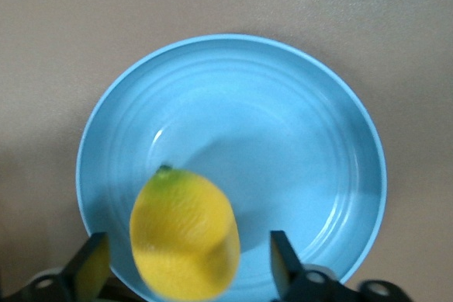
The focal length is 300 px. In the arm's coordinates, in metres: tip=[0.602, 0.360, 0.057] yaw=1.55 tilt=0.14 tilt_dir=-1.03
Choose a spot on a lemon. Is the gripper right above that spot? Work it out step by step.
Lemon: at (185, 236)
Going straight down, the gripper lands at: (190, 237)
Gap right in the picture ≈ -0.002 m
Gap up in the picture ≈ 0.001 m
Picture right, in the arm's axes = (cos(yaw), sin(yaw)) = (cos(1.55), sin(1.55)) = (0.021, 1.000)
Picture up, in the arm's axes = (-sin(yaw), cos(yaw)) = (-1.000, 0.021)
Move = gap right × picture right + gap up × picture up = -0.002 × (0.021, 1.000) + 0.001 × (-1.000, 0.021) = (-0.001, -0.002) m
Target = tip + move = (0.602, 0.360) + (-0.001, -0.002) = (0.601, 0.358) m
Distance to move = √((-0.001)² + (-0.002)²) = 0.002 m
Lined up (within 0.02 m)? 0.002 < 0.02, so yes
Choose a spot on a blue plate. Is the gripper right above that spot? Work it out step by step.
Blue plate: at (243, 111)
Going straight down, the gripper lands at: (190, 237)
Gap right in the picture ≈ 0.029 m
Gap up in the picture ≈ 0.062 m
Picture right, in the arm's axes = (cos(yaw), sin(yaw)) = (cos(1.55), sin(1.55)) = (0.021, 1.000)
Picture up, in the arm's axes = (-sin(yaw), cos(yaw)) = (-1.000, 0.021)
Move = gap right × picture right + gap up × picture up = 0.029 × (0.021, 1.000) + 0.062 × (-1.000, 0.021) = (-0.061, 0.030) m
Target = tip + move = (0.602, 0.360) + (-0.061, 0.030) = (0.541, 0.390) m
Distance to move = √((-0.061)² + 0.030²) = 0.068 m
Lined up (within 0.02 m)? 0.068 ≥ 0.02, so no
